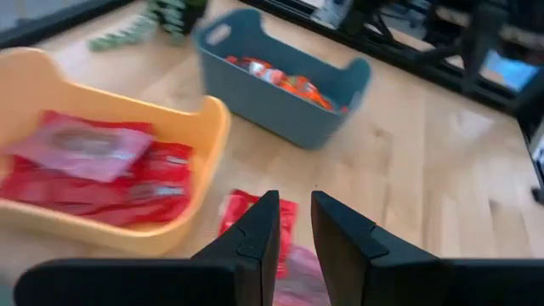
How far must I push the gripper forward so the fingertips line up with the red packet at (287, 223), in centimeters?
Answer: 13 centimeters
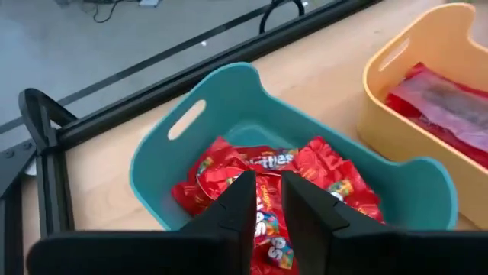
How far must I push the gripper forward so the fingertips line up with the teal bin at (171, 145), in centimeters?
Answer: 11 centimeters
